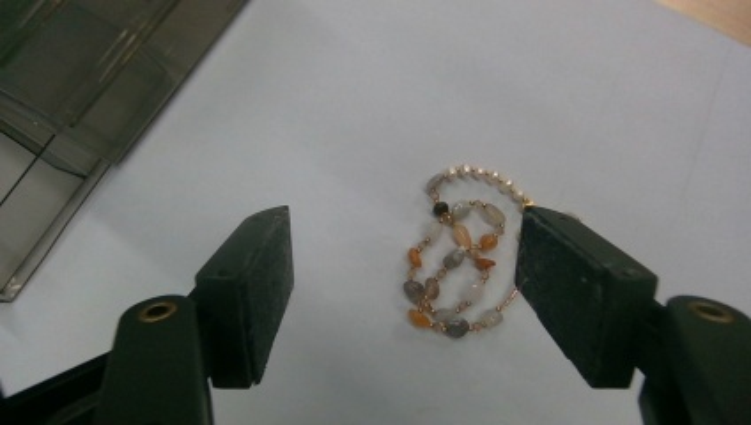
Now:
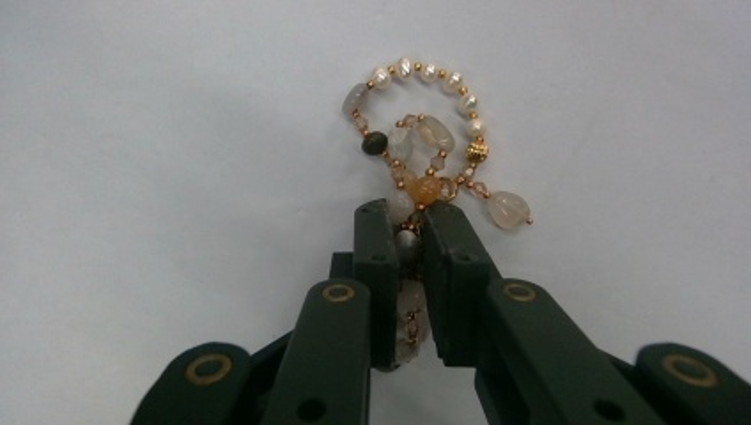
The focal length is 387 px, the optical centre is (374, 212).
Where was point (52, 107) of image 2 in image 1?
[246, 176]
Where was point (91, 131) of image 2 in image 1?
[268, 191]
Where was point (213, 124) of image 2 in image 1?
[345, 192]
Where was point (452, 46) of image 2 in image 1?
[490, 158]
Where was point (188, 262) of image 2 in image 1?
[319, 277]
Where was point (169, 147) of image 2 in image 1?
[316, 204]
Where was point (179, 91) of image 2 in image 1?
[327, 171]
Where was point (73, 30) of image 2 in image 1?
[268, 135]
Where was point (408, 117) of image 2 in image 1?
[465, 195]
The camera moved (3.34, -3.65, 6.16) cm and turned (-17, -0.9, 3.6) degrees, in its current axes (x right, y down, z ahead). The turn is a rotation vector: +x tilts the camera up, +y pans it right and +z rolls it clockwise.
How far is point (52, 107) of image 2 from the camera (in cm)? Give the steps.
Match in image 1: (246, 176)
Lens distortion: small
With the camera's turn undone = (246, 176) rotated by (17, 0.9, -3.6) degrees = (238, 63)
Disparity in x = 238 − 52 = 186 px
Pixels from centre = 238 − 374 = -136 px
Depth = (focal length × move right − pixels from centre × move ahead) / disparity = (387 × 3.34 − (-136) × 6.16) / 186 = (1292.58 − (-837.76)) / 186 = 2130.34 / 186 = 11.5 cm
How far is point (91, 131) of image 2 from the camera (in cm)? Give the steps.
Match in image 1: (268, 191)
Lens distortion: small
With the camera's turn undone = (268, 191) rotated by (17, 0.9, -3.6) degrees = (263, 78)
Disparity in x = 263 − 91 = 172 px
Pixels from centre = 263 − 374 = -111 px
Depth = (focal length × move right − pixels from centre × move ahead) / disparity = (387 × 3.34 − (-111) × 6.16) / 172 = (1292.58 − (-683.76)) / 172 = 1976.34 / 172 = 11.5 cm
